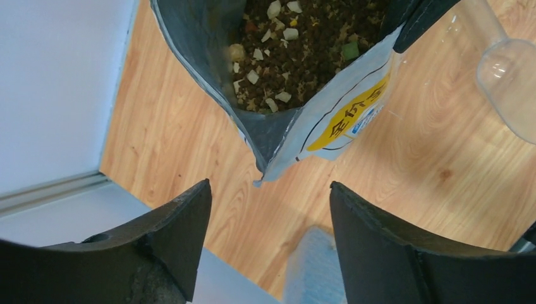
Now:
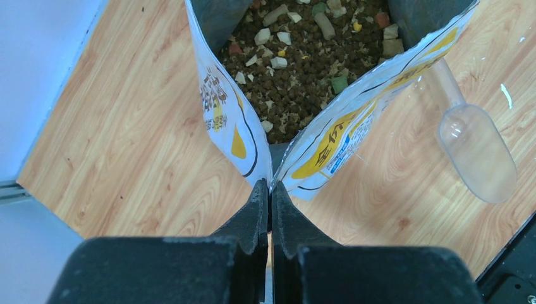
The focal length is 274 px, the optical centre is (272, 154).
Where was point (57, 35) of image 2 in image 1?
[105, 41]
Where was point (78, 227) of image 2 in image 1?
[150, 203]
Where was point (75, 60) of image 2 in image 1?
[123, 60]
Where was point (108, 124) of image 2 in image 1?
[158, 113]
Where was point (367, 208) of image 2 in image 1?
[405, 163]
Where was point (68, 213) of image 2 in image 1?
[141, 192]
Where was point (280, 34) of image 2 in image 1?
[289, 4]
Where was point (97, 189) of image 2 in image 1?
[159, 170]
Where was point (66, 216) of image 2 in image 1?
[140, 195]
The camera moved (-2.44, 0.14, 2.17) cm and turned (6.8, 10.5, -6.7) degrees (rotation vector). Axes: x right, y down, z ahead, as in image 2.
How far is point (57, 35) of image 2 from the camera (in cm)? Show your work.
In image 1: (105, 41)
Lens distortion: small
With the camera's turn undone = (105, 41) rotated by (-6.8, -10.5, 6.7) degrees = (52, 42)
Disparity in y = 42 - 35 = 7 px, too small to triangulate
Depth ≈ 44.7 cm
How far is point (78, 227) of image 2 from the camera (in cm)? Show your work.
In image 1: (150, 203)
Lens distortion: small
With the camera's turn undone = (150, 203) rotated by (-6.8, -10.5, 6.7) degrees = (71, 225)
Disparity in x = 71 - 78 = -7 px, too small to triangulate
Depth ≈ 48.9 cm
